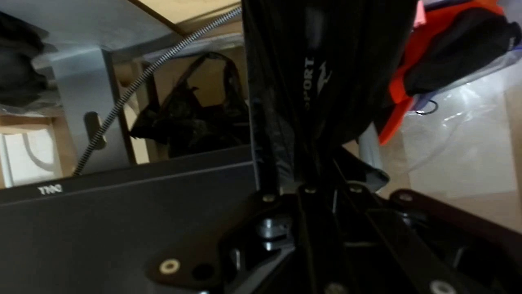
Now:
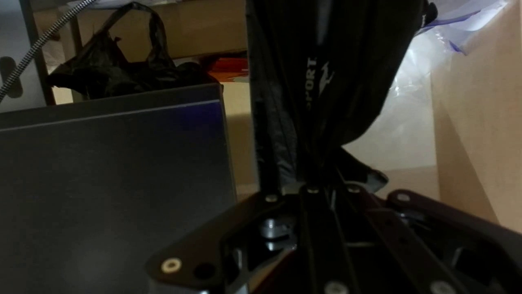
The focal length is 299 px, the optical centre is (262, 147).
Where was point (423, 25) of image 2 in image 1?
[511, 47]
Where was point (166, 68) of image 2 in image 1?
[242, 114]
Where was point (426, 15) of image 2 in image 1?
[515, 37]
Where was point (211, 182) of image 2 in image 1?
hidden
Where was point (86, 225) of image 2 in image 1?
hidden
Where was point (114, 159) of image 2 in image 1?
[206, 215]
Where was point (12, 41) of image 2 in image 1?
[97, 97]
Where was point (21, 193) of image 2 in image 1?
[115, 250]
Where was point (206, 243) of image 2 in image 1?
on the gripper
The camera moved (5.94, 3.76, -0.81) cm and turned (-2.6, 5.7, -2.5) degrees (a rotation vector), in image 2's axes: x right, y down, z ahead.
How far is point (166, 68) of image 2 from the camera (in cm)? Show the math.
In image 1: (242, 114)
Lens distortion: small
Without the rotation = (242, 114) rotated by (2.6, -5.7, 2.5) degrees = (213, 98)
Shift in x = 213 - 166 = 47 px
Pixels from centre = 213 - 262 = -49 px
Depth = (focal length × move right - pixels from centre × move ahead) / shift = (299 × 5.94 - (-49) × (-0.81)) / 47 = (1776.06 - 39.69) / 47 = 1736.37 / 47 = 36.9 cm
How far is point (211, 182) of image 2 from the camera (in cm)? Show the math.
In image 1: hidden, so can't triangulate
Depth by eye ≈ 29.0 cm
